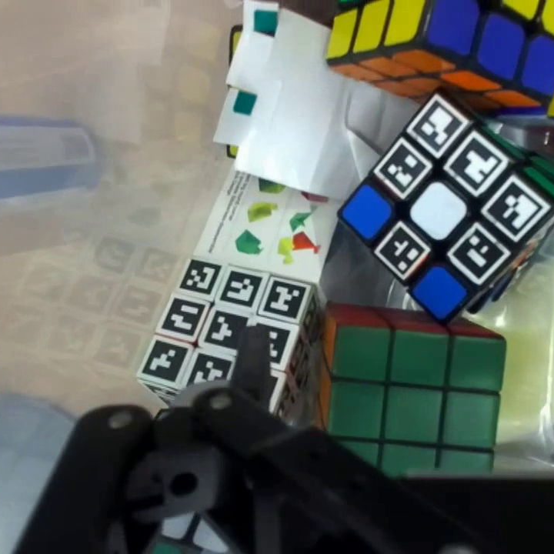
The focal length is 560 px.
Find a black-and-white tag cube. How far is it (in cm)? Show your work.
Location: (515, 208)
Endpoints: (494, 189), (535, 226)
Apparent span = sqrt((535 - 494)^2 + (226 - 189)^2) = 55 px
Real span ≈ 1.6 cm
Depth = focal length * real span / apparent span = 560 * 1.6 / 55 = 16.3 cm
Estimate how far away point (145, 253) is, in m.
0.37
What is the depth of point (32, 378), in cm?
37.0
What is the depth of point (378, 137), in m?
0.22
